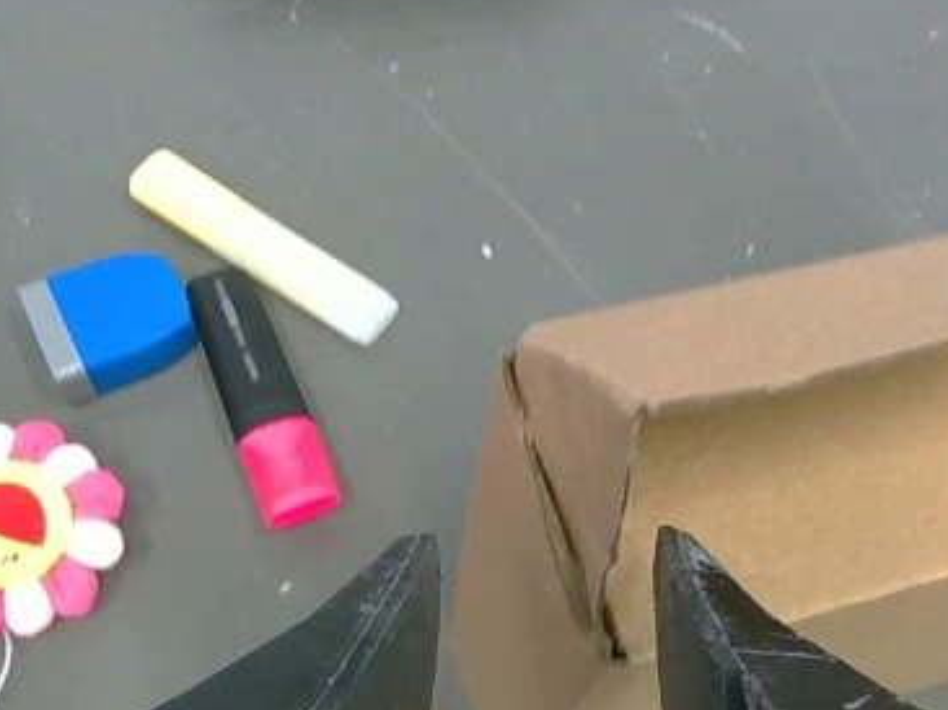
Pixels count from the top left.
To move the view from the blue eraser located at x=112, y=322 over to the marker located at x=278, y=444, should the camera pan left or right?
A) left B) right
B) right
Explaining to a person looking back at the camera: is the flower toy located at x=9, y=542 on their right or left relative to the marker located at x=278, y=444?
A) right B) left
A) right
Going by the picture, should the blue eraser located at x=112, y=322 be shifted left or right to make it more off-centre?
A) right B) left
B) left
